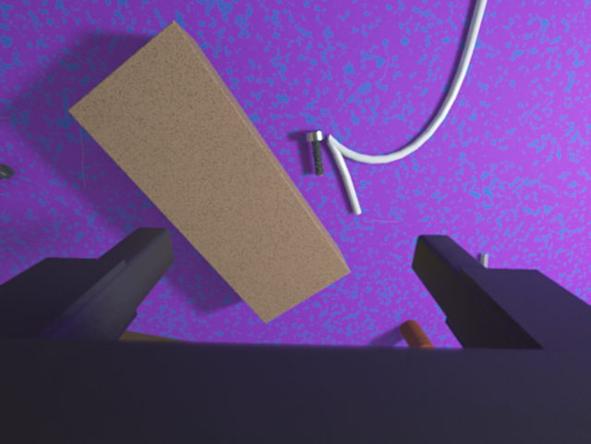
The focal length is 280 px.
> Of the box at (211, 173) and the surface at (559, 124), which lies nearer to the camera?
box at (211, 173)
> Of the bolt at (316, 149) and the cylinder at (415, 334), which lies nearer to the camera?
bolt
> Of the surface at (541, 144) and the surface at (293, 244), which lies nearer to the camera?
surface at (293, 244)
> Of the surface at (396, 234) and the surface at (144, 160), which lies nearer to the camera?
surface at (144, 160)
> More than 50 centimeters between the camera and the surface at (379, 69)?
no
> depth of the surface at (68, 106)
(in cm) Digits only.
21.0
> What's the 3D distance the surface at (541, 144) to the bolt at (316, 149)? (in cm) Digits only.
20.3
